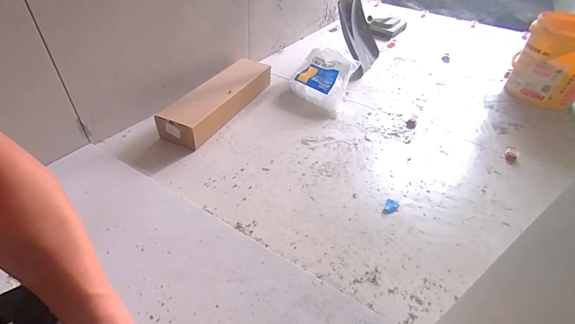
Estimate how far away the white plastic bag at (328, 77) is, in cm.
94.7
